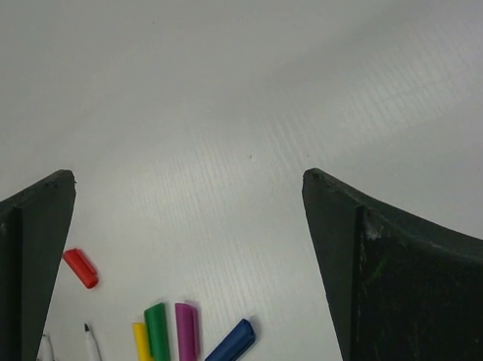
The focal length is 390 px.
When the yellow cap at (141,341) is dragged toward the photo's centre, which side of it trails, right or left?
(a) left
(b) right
(a) left
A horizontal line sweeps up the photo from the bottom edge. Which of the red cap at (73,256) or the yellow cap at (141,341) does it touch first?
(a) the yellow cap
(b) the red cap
(a) the yellow cap
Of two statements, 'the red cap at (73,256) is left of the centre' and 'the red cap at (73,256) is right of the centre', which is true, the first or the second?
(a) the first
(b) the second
(a) the first
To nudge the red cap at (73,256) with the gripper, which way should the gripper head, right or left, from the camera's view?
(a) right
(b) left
(b) left
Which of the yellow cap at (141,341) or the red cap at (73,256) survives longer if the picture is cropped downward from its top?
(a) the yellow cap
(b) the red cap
(a) the yellow cap
